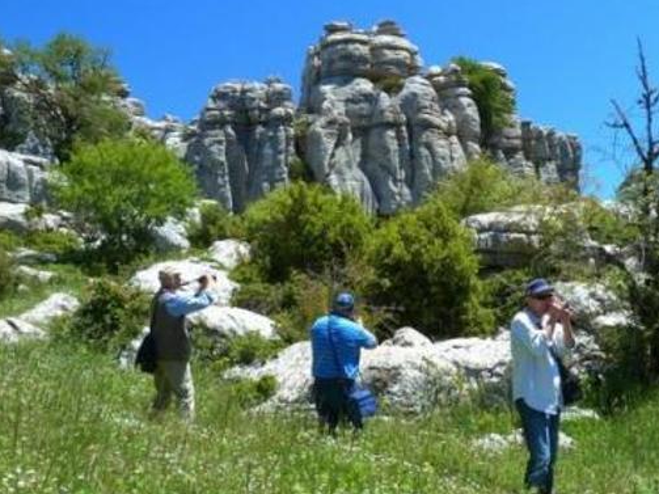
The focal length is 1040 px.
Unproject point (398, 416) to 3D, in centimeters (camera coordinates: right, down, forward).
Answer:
(111, 271, 1655)

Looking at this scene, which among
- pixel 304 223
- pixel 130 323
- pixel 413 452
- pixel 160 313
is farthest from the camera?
pixel 304 223

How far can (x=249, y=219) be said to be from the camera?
1600 inches

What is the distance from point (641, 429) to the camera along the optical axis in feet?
52.6

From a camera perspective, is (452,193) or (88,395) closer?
(88,395)

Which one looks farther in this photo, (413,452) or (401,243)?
(401,243)

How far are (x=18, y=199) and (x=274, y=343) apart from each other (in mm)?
42542

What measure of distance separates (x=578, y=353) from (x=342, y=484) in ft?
44.6

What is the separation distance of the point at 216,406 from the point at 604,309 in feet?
31.8

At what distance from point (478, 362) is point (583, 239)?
12.5 feet

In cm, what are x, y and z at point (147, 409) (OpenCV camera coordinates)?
(-235, 211, 1372)

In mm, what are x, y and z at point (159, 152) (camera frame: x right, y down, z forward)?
(-8951, -4986, 55935)

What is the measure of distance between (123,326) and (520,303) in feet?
34.4

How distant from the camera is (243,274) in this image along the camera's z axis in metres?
33.9

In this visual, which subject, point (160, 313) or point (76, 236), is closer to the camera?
point (160, 313)

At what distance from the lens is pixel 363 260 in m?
28.2

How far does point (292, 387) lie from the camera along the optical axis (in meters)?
18.8

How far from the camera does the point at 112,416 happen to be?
10.2 m

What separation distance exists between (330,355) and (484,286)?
16.2 metres

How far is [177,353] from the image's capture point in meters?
13.7

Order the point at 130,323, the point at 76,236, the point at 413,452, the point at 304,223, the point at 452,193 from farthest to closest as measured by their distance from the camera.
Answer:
the point at 76,236
the point at 452,193
the point at 304,223
the point at 130,323
the point at 413,452

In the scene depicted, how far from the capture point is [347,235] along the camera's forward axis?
34.0m

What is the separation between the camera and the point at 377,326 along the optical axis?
2621 centimetres
